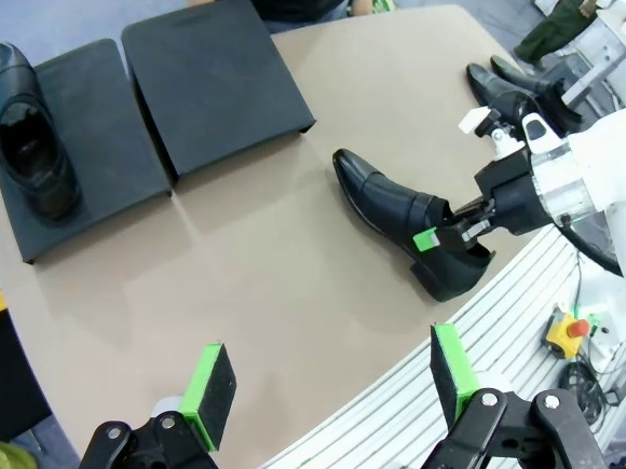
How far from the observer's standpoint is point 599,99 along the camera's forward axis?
2.60m

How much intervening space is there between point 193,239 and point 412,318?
325 mm

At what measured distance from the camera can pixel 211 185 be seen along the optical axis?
1.778ft

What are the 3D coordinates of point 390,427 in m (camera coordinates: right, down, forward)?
(0.131, 0.332, 0.610)

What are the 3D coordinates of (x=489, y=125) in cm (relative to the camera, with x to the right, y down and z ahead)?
(19.0, -11.8, 38.4)

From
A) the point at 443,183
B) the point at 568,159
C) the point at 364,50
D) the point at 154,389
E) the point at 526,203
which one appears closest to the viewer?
the point at 568,159

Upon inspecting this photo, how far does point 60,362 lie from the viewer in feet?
1.32

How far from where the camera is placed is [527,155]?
353 millimetres

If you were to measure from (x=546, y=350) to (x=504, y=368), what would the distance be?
0.443 feet

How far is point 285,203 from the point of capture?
56.0cm

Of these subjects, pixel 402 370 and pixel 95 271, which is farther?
pixel 402 370

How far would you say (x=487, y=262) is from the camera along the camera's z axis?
0.48 meters

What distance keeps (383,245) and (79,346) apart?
0.45m

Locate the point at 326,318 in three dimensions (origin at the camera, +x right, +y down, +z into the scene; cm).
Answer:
(1.8, 11.2, 51.3)

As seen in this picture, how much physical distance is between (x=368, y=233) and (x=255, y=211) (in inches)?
6.64

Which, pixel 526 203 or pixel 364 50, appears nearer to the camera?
pixel 526 203

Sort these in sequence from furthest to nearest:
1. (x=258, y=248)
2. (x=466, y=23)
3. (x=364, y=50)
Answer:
(x=466, y=23)
(x=364, y=50)
(x=258, y=248)

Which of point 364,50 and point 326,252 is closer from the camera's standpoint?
point 326,252

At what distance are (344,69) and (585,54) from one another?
3413 mm

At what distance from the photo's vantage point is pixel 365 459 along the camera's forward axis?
0.58 meters

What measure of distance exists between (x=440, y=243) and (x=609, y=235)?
2.32m

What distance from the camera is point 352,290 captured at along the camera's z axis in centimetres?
53.8

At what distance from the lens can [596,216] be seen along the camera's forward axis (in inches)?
79.13
